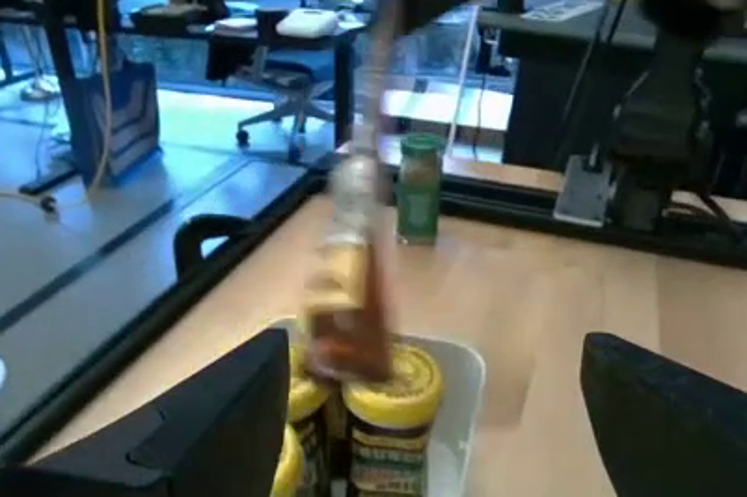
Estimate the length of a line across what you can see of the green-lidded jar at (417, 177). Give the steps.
Real span: about 11.2 cm
Edge pixels: (415, 242), (420, 133)
Span in the image = sqrt((420 - 415)^2 + (242 - 133)^2) = 109 px
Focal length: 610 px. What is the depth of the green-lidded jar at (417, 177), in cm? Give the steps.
Distance from the camera = focal length * real span / span in the image = 610 * 11.2 / 109 = 62.7 cm
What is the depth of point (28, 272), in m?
2.22
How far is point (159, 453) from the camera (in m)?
0.06
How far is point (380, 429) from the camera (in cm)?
28.6
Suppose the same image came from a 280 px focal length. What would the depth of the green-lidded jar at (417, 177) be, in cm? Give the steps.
Distance from the camera = focal length * real span / span in the image = 280 * 11.2 / 109 = 28.8 cm
